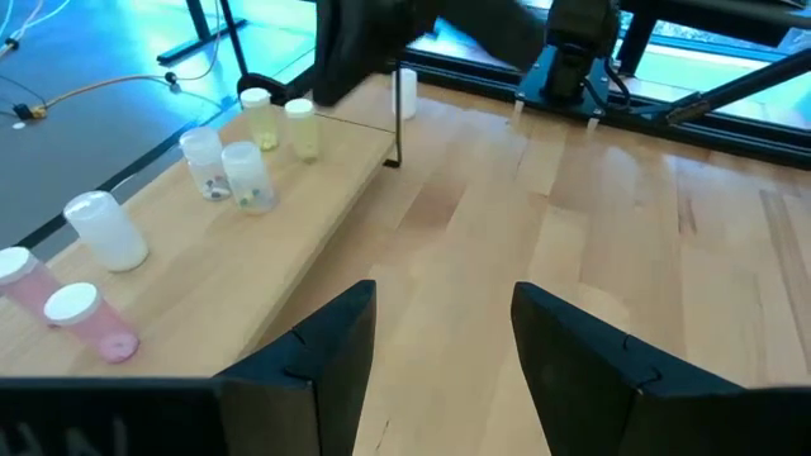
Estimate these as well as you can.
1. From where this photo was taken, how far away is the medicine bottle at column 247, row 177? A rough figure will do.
35 centimetres.
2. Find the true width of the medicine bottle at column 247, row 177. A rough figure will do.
3 centimetres.
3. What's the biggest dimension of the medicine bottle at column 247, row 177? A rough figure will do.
7 centimetres.
